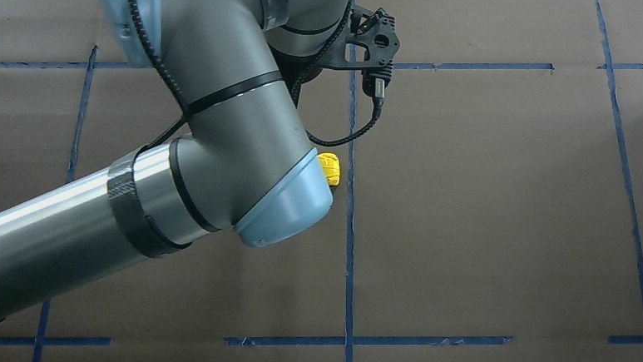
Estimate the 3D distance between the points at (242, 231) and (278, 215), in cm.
3.0
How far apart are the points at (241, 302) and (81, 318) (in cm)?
20.9
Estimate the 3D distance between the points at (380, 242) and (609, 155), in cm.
36.0
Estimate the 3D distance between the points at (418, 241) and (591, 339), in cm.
25.7
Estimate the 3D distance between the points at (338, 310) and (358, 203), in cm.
14.8
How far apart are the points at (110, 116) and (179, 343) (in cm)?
34.3
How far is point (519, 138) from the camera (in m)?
0.859
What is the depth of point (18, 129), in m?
0.853
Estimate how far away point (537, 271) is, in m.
0.791
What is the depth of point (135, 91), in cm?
88.2
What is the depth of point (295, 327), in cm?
76.2
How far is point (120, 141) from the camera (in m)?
0.852
